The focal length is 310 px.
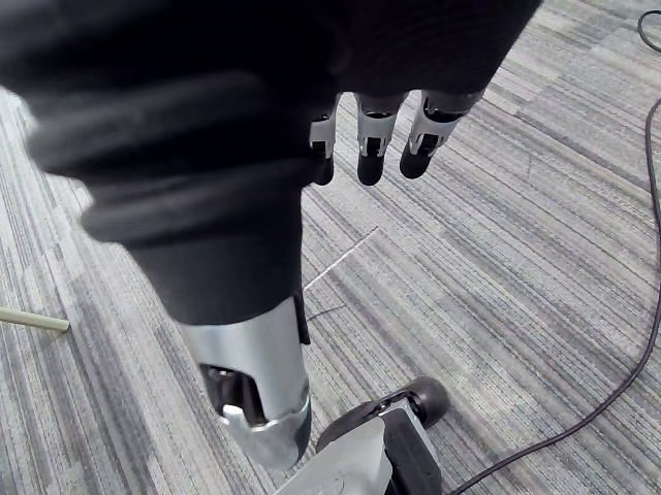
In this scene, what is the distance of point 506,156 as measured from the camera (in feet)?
1.785

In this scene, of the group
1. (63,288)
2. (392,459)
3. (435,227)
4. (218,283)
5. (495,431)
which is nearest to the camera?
(218,283)

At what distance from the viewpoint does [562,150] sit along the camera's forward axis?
0.525 meters

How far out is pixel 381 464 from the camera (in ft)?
0.817

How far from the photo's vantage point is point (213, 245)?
0.157 feet

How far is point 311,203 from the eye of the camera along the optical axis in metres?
0.603

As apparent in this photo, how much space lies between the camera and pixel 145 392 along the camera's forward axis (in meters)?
0.530

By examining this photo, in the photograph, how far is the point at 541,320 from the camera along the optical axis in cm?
43.7

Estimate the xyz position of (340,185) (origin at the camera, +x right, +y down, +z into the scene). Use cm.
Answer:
(3.7, -14.4, 60.4)

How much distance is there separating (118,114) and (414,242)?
515 mm

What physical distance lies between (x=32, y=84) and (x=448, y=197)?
57.0cm

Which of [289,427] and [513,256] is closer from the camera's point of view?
[289,427]

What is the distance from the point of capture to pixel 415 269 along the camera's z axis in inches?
19.82

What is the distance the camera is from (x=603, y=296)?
16.93 inches

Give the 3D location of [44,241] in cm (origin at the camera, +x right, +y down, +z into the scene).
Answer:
(-65.9, -4.1, 74.6)

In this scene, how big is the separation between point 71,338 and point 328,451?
1.931 feet

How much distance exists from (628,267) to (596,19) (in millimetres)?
532

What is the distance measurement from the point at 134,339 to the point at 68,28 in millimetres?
648

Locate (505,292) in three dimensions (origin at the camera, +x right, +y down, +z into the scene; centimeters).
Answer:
(27.2, 4.9, 46.1)

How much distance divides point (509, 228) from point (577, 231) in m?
0.092

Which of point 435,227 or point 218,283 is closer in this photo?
point 218,283

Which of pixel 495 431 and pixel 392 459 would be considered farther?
pixel 495 431

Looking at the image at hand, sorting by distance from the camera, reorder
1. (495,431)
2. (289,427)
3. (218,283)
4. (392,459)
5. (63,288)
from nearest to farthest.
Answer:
1. (218,283)
2. (289,427)
3. (392,459)
4. (495,431)
5. (63,288)
